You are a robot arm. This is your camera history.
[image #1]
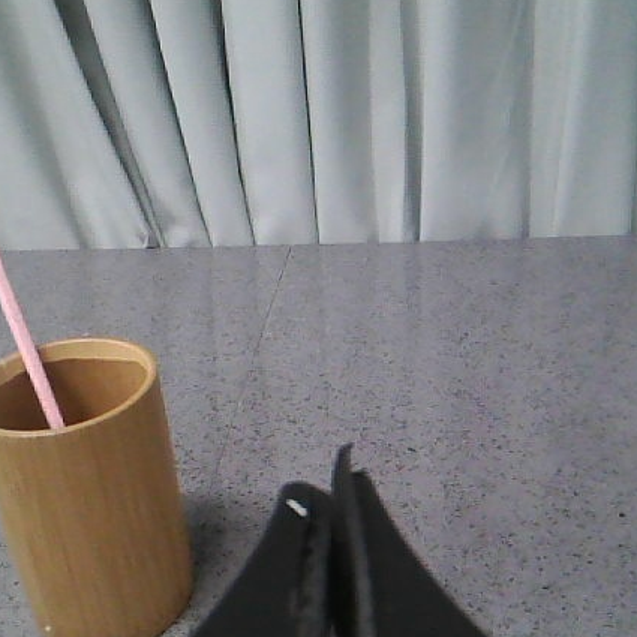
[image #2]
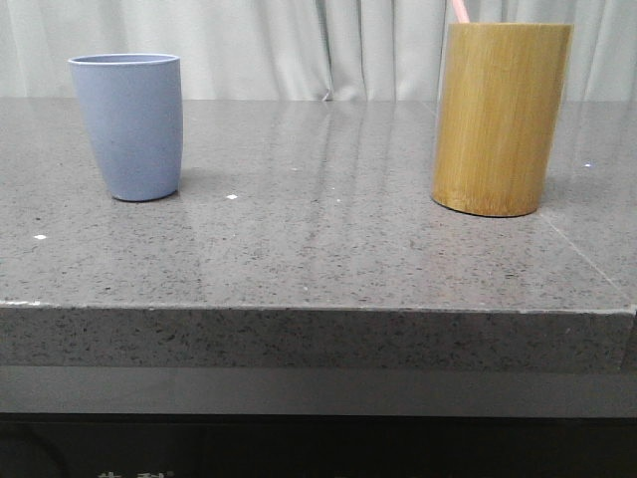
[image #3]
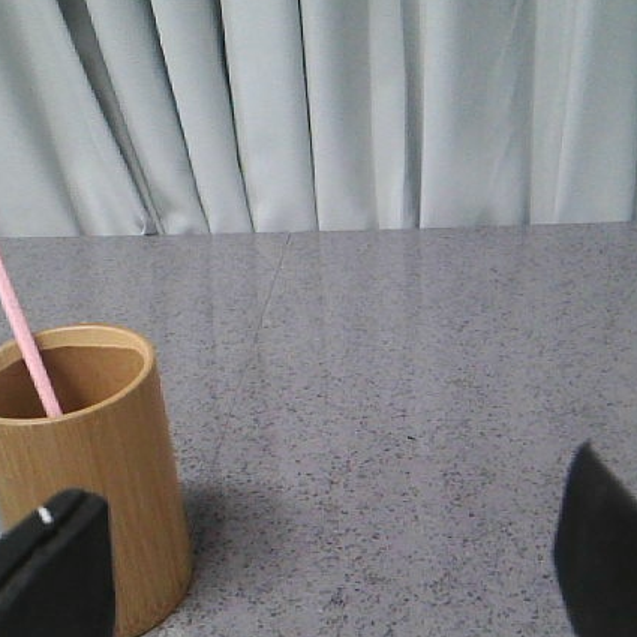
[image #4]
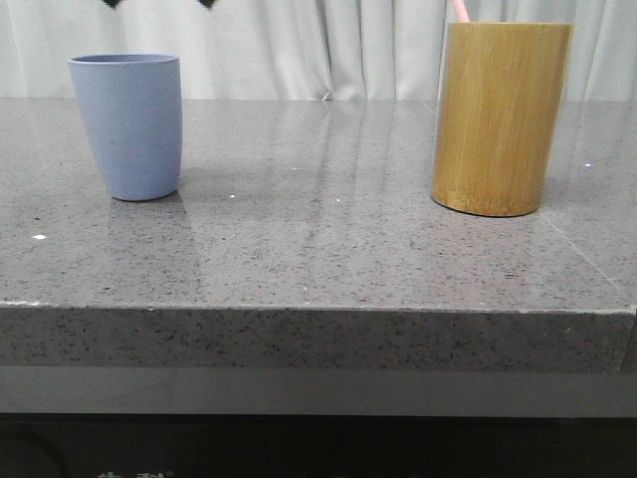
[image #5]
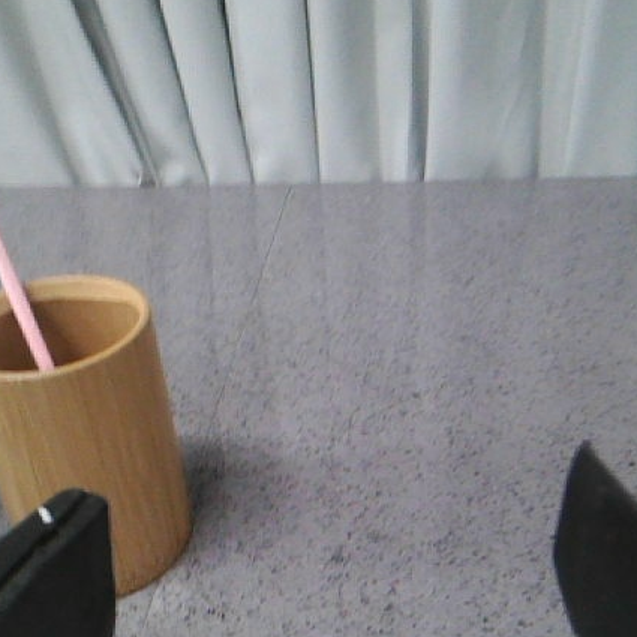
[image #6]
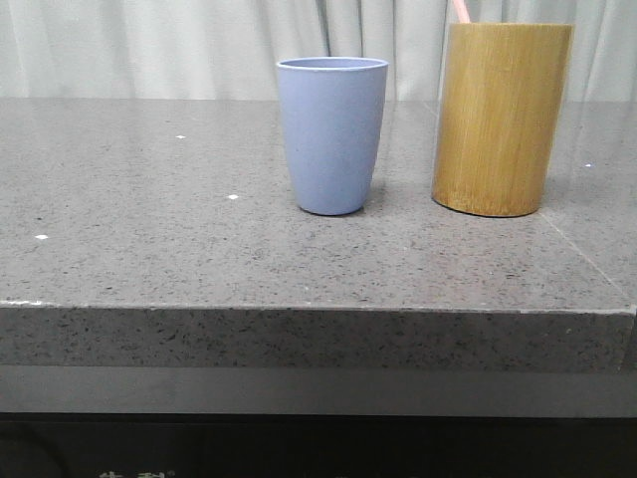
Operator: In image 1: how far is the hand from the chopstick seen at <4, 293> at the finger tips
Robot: Roughly 0.274 meters
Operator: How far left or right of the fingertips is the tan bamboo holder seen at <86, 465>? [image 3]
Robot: Left: 0.097 meters
